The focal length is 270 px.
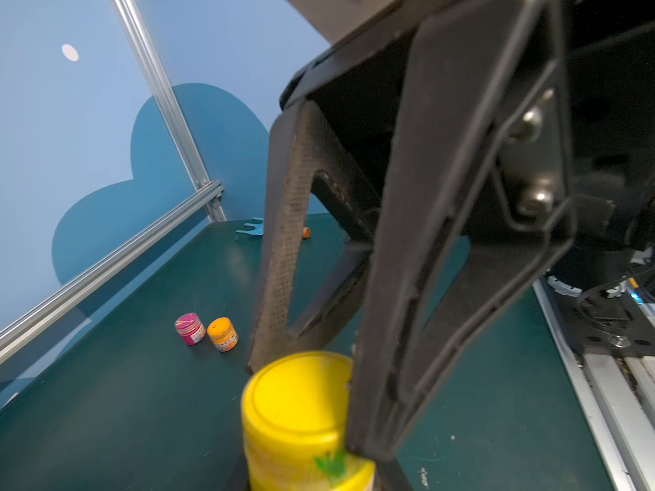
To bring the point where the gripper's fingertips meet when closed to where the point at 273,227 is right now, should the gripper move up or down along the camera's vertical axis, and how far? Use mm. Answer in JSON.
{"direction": "up", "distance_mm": 62}

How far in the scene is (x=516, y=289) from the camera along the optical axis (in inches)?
3.16

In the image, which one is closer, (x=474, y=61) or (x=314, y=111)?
(x=474, y=61)

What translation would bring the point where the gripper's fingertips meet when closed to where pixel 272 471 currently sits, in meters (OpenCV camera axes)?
(-0.006, -0.011, -0.034)

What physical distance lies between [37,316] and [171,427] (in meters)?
0.297

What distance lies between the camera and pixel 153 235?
564 mm

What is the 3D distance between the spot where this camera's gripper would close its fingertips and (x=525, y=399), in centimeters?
26.4

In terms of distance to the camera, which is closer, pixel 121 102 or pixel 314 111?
pixel 314 111

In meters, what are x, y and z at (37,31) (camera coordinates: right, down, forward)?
(-0.454, -0.313, 0.429)

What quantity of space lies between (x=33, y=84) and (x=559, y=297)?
791mm

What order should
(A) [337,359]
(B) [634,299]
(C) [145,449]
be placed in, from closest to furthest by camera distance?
(A) [337,359], (C) [145,449], (B) [634,299]

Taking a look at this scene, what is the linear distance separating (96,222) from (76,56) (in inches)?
10.59

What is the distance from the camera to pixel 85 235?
0.481 m

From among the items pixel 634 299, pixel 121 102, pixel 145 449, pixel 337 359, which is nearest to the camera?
pixel 337 359

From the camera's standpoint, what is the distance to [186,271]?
1.829 feet

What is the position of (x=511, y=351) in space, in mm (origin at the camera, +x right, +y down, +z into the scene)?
(196, 107, 302)

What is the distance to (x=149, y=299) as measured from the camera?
49.8 centimetres

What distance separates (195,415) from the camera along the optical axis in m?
0.291

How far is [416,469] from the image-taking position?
8.76 inches

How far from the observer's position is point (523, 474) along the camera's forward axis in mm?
213

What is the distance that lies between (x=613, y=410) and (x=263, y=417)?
33.1 cm

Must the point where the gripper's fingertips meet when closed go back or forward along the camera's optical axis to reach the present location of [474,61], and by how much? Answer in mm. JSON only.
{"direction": "back", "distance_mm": 38}

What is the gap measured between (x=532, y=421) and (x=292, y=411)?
283 mm

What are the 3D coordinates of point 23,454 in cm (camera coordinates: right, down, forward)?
(-35.8, 22.8, 28.3)

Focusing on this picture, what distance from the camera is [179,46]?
587 millimetres

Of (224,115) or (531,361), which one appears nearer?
(531,361)

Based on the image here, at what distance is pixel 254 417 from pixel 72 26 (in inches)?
27.91
